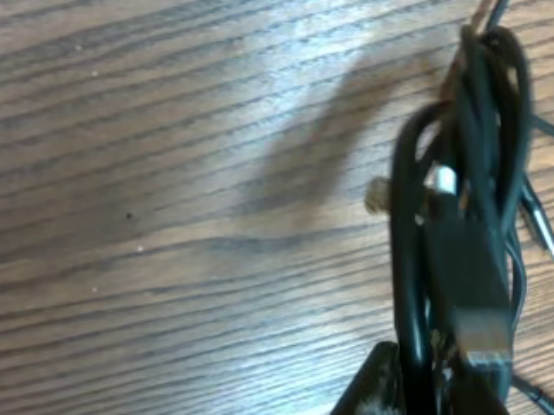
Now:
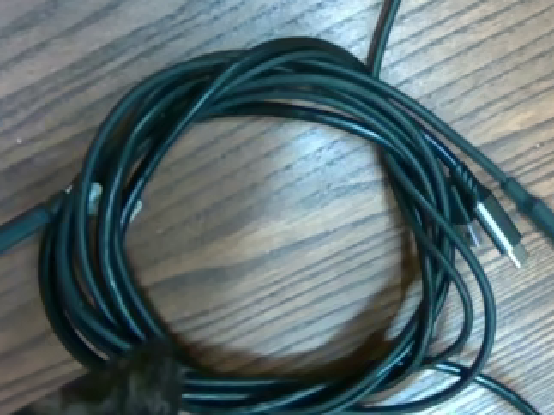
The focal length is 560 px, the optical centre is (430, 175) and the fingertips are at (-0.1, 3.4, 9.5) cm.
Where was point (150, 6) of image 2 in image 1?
out of view
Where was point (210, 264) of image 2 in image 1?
[249, 234]
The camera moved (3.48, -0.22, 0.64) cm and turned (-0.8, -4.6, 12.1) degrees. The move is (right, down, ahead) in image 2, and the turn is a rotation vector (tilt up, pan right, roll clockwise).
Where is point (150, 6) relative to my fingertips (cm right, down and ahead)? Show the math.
In image 1: out of view, so can't triangulate
Depth by eye ≈ 18.3 cm
Right of the camera ≈ -9.3 cm
Down from the camera ≈ -5.6 cm
From the fingertips = (right, down, depth) - fingertips = (-9.3, -5.6, 18.3) - (-0.1, 3.4, 9.5) = (-9.2, -9.0, 8.8) cm
Between the fingers? no
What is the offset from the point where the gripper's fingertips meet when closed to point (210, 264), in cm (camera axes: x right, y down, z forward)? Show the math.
In image 1: (249, 234)
Lens distortion: small
With the camera's turn undone = (249, 234) rotated by (0.8, 4.6, -12.1) degrees = (312, 256)
Shift in x = 312 - 210 = 102 px
Pixels from centre = 312 - 430 = -118 px
Depth = (focal length * move right - pixels from centre * move ahead) / shift = (560 * 3.48 - (-118) * 0.64) / 102 = (1948.8 - (-75.52)) / 102 = 2024.32 / 102 = 19.8 cm
Right of the camera = (x - centre x) * depth / focal length = (210 - 430) * 19.8 / 560 = -7.8 cm
Down from the camera = (y - centre y) * depth / focal length = (264 - 175) * 19.8 / 560 = 3.1 cm
From the fingertips = (right, down, depth) - fingertips = (-7.8, 3.1, 19.8) - (-0.1, 3.4, 9.5) = (-7.7, -0.3, 10.3) cm
Between the fingers? no
